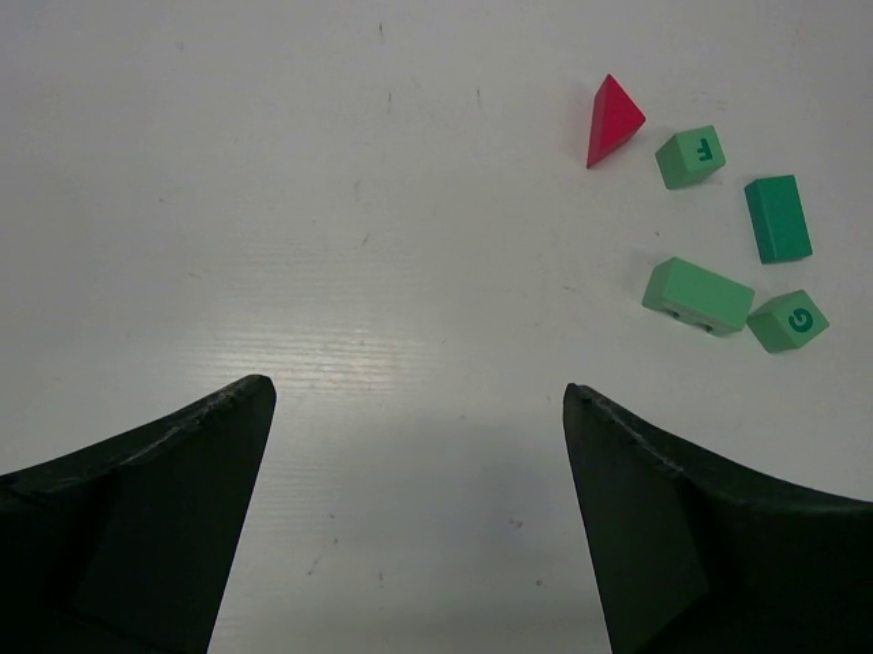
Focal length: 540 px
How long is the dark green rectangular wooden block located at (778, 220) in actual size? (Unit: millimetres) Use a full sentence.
The real-world length of the dark green rectangular wooden block located at (778, 220) comes to approximately 61 millimetres.
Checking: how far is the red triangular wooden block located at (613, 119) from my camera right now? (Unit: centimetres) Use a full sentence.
In this image, the depth of the red triangular wooden block located at (613, 119) is roughly 35.7 centimetres.
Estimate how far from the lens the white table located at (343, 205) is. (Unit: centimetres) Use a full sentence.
The camera sees the white table located at (343, 205) at a depth of 36.5 centimetres.
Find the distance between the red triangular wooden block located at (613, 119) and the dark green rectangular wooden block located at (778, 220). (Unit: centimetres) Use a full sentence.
In the real scene, the red triangular wooden block located at (613, 119) and the dark green rectangular wooden block located at (778, 220) are separated by 13.7 centimetres, point to point.
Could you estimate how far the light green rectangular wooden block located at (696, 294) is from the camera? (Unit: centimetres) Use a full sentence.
In this image, the depth of the light green rectangular wooden block located at (696, 294) is roughly 34.2 centimetres.
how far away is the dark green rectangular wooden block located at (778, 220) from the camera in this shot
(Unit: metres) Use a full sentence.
Measured from the camera, the dark green rectangular wooden block located at (778, 220) is 0.370 metres away.
